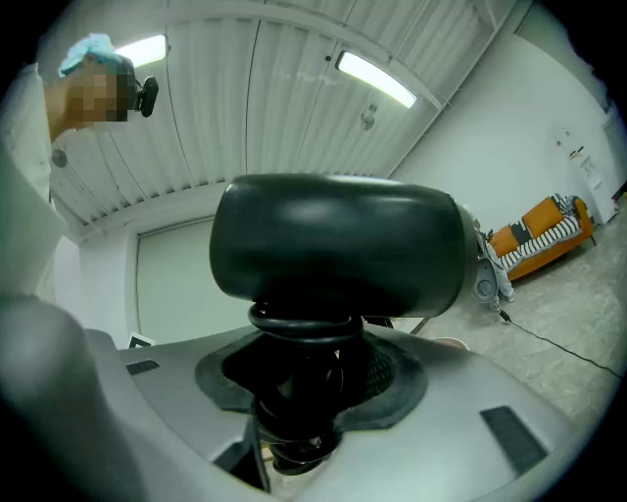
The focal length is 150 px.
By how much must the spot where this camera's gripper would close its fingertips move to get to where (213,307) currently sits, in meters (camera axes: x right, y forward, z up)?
(-1.084, 1.318, -0.642)

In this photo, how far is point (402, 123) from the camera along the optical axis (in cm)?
183.6

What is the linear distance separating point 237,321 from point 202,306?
0.444m

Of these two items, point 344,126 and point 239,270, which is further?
point 344,126

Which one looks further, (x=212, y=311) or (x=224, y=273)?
(x=212, y=311)

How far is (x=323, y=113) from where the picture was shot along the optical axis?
1455 millimetres

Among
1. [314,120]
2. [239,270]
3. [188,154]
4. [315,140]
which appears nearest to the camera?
[239,270]

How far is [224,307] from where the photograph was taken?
146.5 cm

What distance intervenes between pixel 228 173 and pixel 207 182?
340mm

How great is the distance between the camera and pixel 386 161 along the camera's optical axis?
2676 mm

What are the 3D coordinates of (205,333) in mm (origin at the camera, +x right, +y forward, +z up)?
(-1134, 1265, -955)

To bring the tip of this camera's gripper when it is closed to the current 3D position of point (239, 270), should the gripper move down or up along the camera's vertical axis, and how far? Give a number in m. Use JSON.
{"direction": "up", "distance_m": 0.042}

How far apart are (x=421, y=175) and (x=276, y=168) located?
262.0 cm

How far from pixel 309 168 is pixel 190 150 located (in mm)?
1695

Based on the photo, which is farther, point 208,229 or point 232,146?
point 208,229

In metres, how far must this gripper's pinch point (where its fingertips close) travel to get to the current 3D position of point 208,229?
2.224

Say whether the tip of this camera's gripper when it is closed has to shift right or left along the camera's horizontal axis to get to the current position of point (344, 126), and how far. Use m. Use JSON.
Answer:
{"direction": "right", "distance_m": 0.487}

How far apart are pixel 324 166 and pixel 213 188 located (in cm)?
177.2

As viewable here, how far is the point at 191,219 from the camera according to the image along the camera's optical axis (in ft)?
5.777

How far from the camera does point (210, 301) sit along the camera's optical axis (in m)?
1.441

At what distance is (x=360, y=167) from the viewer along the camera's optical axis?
262.9 centimetres

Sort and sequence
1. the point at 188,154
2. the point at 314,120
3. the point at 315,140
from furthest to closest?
the point at 315,140 → the point at 314,120 → the point at 188,154

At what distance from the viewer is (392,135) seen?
2071mm

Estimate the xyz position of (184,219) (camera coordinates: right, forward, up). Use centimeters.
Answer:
(-176.3, 170.2, 37.4)

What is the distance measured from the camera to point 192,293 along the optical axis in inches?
55.52

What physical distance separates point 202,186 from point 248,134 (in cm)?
96.7

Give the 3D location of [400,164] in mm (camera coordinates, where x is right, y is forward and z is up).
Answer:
(1880, 2582, 1700)
